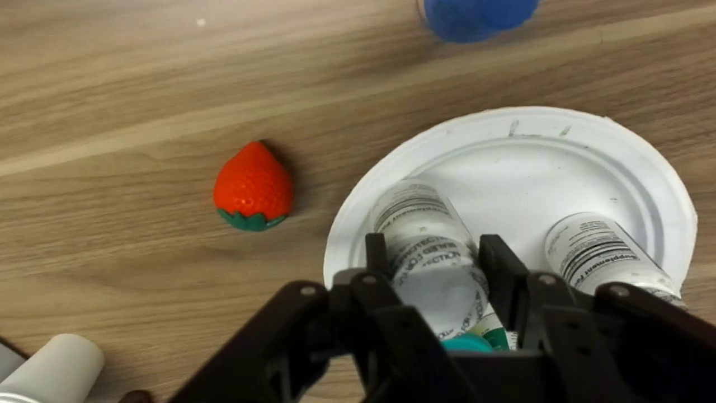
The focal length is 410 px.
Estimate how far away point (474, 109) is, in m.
0.227
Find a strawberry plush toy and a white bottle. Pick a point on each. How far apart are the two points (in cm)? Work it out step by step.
Strawberry plush toy: at (254, 184), depth ≈ 21.2 cm
White bottle: at (417, 210), depth ≈ 18.4 cm
Difference in the image plane ≈ 8.1 cm
Depth difference = 21.2 - 18.4 = 2.8 cm
Distance = sqrt(difference in the image plane^2 + depth difference^2) = sqrt(8.1^2 + 2.8^2) = 8.6 cm
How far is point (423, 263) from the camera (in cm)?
14.9
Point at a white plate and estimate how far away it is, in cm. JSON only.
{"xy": [536, 120], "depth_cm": 20.5}
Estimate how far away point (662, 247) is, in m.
0.240
